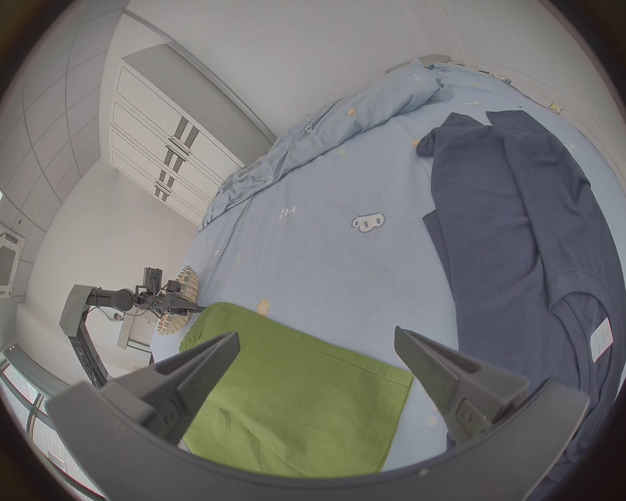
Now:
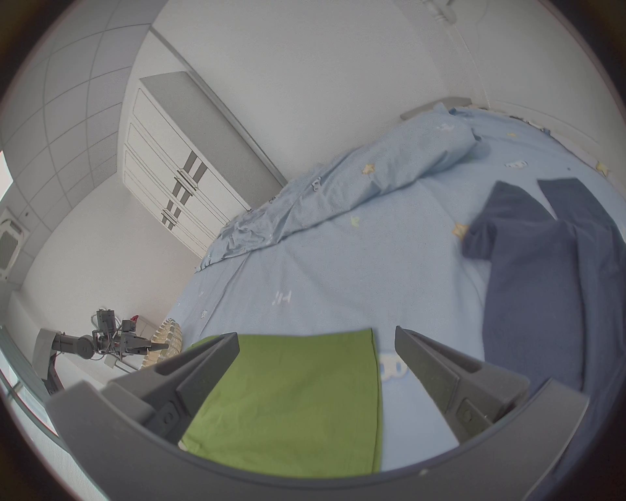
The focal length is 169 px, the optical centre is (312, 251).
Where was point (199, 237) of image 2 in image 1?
[195, 203]
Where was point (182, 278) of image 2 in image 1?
[182, 248]
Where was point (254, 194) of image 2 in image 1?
[247, 152]
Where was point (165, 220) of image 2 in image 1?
[159, 192]
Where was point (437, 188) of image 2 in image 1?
[405, 122]
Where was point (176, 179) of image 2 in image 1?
[167, 147]
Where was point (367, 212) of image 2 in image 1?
[351, 144]
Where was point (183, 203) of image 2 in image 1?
[176, 170]
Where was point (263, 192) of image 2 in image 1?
[256, 150]
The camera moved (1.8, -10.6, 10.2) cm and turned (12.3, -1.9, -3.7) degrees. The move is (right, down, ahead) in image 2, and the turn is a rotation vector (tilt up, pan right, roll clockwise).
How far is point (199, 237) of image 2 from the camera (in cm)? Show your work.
Same point in image 1: (195, 203)
Lens distortion: too large to triangulate
Estimated depth ~ 177.0 cm
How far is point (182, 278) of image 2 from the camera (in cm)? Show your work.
Same point in image 1: (182, 248)
Lens distortion: too large to triangulate
Estimated depth ~ 214.7 cm
